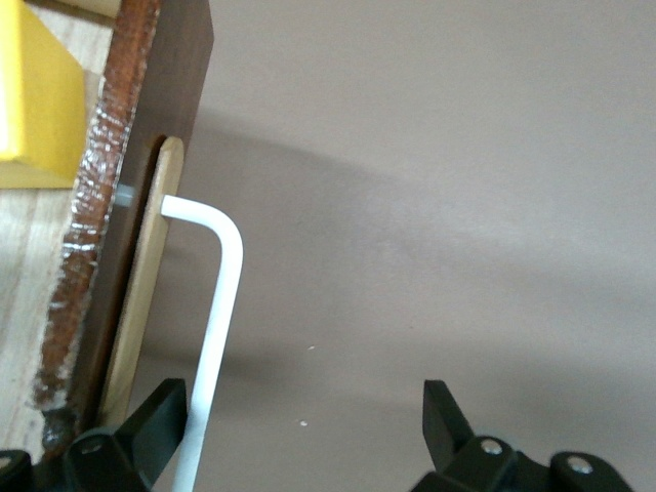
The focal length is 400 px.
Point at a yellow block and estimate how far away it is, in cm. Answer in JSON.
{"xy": [42, 77], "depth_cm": 14.7}
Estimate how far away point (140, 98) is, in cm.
11.1
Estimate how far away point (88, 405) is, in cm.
11.6
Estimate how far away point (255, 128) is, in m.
0.28
